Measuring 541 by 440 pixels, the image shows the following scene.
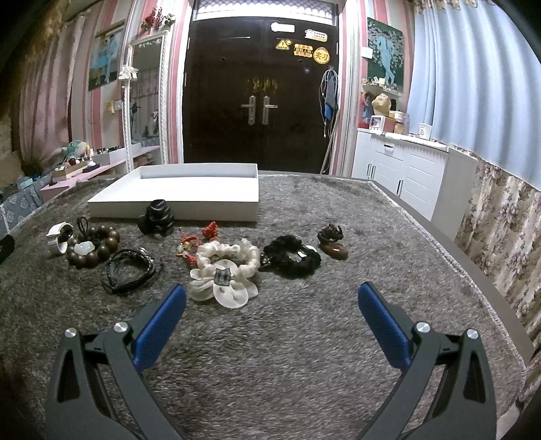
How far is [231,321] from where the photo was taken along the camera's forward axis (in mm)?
162

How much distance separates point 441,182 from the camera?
0.70 m

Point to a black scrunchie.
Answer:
[292, 257]

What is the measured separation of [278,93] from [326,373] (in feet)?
6.51

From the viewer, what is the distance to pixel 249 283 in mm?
193

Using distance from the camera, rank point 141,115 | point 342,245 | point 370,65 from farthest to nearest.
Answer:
1. point 141,115
2. point 370,65
3. point 342,245

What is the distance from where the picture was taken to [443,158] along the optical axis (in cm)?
67.1

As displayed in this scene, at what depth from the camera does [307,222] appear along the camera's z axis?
1.080ft

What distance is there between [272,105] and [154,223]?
178.7 centimetres

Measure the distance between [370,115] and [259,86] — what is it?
1.00 metres

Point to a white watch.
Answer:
(56,233)

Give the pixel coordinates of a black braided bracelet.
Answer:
(130, 270)

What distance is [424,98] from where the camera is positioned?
45.67 inches

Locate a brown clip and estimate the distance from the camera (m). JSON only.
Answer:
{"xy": [333, 242], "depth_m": 0.270}

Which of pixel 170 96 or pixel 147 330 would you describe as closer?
pixel 147 330

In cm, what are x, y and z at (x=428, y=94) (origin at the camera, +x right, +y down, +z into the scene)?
(130.0, -105.5, 109.5)

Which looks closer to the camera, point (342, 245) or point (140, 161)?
point (342, 245)

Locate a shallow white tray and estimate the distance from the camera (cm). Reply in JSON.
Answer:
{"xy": [176, 206], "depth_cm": 29.8}

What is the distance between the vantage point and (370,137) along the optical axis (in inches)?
52.39

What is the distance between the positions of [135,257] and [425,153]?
1168mm

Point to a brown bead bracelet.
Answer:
[91, 245]

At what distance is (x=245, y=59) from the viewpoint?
4.791ft

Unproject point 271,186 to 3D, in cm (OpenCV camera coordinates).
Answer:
(0.0, -8.2, 47.5)
